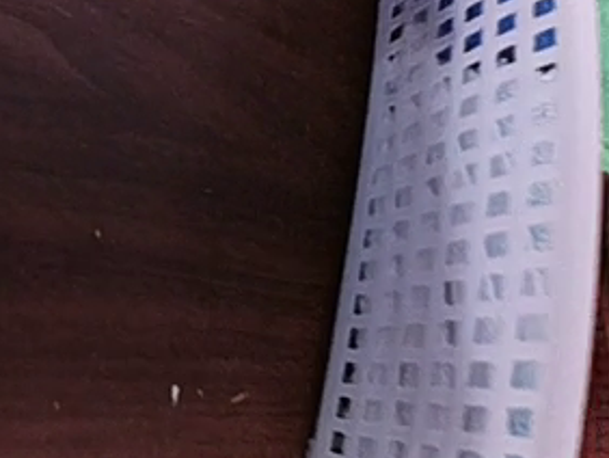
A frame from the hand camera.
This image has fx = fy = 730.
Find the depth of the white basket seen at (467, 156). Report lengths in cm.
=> From the lens, the white basket seen at (467, 156) is about 19.4 centimeters away.
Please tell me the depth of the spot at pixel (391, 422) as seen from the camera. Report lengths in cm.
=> The depth of the spot at pixel (391, 422) is 19.0 centimeters.
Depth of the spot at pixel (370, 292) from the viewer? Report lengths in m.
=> The spot at pixel (370, 292) is at a depth of 0.218 meters.
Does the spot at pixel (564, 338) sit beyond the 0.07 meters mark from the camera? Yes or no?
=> yes
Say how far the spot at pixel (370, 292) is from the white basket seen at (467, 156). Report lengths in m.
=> The distance from the spot at pixel (370, 292) to the white basket seen at (467, 156) is 0.051 meters.
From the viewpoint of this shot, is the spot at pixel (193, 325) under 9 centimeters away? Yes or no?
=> no
